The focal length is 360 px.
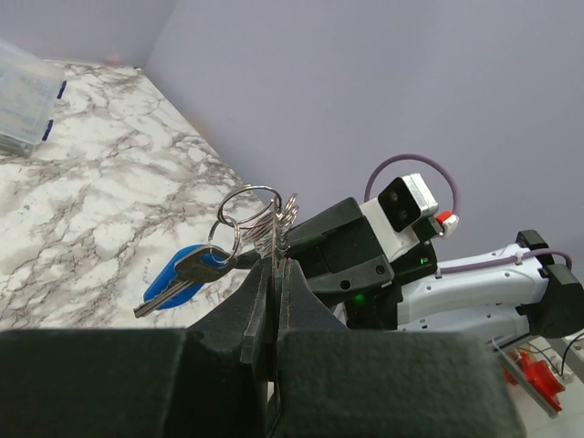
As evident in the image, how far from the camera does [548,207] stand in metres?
0.669

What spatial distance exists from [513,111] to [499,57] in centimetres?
9.9

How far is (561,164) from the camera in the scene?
639mm

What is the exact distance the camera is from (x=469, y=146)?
686 millimetres

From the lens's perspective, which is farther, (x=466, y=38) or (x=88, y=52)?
(x=88, y=52)

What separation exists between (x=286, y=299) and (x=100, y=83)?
80.6 centimetres

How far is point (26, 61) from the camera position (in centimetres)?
57.1

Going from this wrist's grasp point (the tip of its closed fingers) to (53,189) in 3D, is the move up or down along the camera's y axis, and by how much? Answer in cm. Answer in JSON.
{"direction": "up", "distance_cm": 6.7}

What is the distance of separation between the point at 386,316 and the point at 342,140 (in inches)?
18.11

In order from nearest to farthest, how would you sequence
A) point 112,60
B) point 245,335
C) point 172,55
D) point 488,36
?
point 245,335 < point 488,36 < point 112,60 < point 172,55

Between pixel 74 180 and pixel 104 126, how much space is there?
0.166 metres

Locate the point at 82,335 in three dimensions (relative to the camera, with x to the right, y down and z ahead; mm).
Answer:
(-20, 11, 34)

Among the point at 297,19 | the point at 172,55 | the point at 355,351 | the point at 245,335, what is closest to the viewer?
the point at 355,351

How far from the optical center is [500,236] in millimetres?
717

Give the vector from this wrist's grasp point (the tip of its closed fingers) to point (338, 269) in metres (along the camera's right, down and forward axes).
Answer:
(0.043, 0.020, 0.149)

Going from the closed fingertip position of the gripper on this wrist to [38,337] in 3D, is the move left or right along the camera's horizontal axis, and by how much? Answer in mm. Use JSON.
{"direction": "left", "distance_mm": 18}

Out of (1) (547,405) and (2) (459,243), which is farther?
(1) (547,405)

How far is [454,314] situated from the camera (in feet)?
1.584

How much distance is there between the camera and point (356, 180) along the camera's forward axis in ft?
2.590

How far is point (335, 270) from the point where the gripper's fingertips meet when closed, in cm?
15.6

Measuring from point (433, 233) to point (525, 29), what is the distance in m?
0.527

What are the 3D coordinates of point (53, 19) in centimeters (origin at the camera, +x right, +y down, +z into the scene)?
(-42.6, -35.9, 62.3)

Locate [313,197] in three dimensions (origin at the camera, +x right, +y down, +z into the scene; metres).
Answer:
(0.043, -0.060, 0.836)

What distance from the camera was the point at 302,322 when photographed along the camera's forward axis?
8.2 cm

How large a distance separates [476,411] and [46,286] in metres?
0.498

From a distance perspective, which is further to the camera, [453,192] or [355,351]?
[453,192]

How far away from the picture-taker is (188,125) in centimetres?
85.5
